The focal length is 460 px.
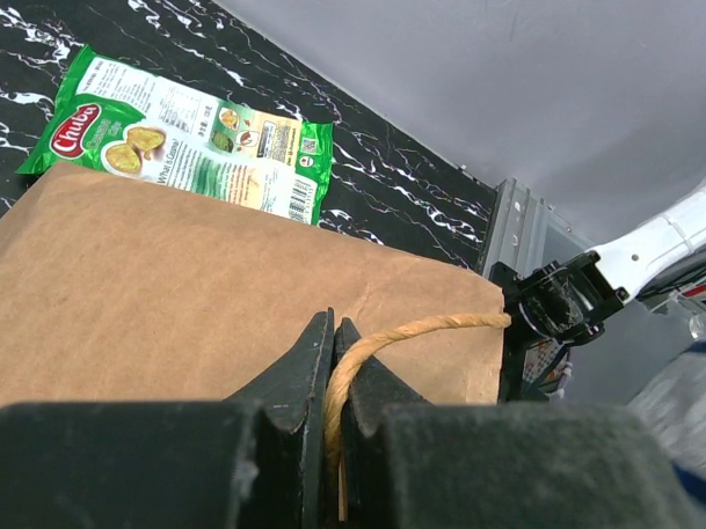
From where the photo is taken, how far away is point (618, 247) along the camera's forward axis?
47.0 cm

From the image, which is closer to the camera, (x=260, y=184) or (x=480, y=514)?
(x=480, y=514)

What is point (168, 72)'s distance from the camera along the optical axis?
542mm

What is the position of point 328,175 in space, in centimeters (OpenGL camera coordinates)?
(-2.9, 10.5, -53.9)

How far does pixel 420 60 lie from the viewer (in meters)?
0.652

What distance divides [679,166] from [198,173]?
2.119ft

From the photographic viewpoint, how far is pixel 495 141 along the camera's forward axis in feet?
2.323

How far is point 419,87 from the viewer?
68.1cm

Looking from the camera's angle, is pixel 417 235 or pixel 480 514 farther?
pixel 417 235

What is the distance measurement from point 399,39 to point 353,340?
62.3cm

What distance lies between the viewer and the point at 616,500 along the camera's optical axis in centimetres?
2.9

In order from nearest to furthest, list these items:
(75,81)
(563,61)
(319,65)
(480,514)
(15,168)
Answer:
(480,514), (15,168), (75,81), (563,61), (319,65)

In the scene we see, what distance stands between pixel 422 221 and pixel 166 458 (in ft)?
1.953

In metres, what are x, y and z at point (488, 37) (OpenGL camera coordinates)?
(0.178, 0.298, -0.600)

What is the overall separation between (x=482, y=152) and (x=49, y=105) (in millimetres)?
586

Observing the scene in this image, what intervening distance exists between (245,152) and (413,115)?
12.02 inches

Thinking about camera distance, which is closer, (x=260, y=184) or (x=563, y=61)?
(x=260, y=184)

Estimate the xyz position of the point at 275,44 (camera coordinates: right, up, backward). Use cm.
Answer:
(-11.4, 32.2, -66.2)

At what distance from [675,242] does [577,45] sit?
11.09 inches

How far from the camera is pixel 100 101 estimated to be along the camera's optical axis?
0.442 meters

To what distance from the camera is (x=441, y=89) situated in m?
0.674

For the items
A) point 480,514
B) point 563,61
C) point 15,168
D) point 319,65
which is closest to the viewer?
point 480,514

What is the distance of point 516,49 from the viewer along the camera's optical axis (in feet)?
1.965
